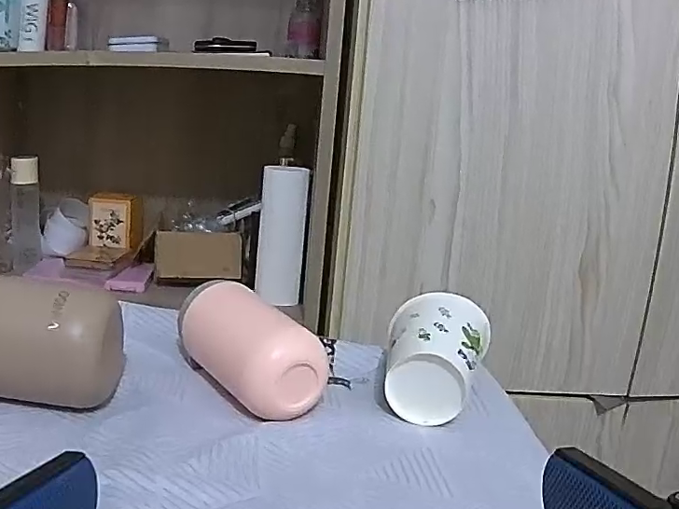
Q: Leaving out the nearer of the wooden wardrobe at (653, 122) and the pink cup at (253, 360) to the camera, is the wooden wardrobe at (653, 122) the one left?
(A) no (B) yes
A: B
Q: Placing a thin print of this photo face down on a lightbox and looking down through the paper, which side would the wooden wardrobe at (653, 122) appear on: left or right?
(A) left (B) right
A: A
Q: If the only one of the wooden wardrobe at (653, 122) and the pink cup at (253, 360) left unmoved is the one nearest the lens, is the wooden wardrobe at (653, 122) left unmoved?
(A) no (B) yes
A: A
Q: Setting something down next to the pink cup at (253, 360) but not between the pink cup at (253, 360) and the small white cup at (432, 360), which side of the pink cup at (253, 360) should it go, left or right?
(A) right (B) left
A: B
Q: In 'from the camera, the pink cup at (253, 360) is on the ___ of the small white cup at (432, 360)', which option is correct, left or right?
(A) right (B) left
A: B
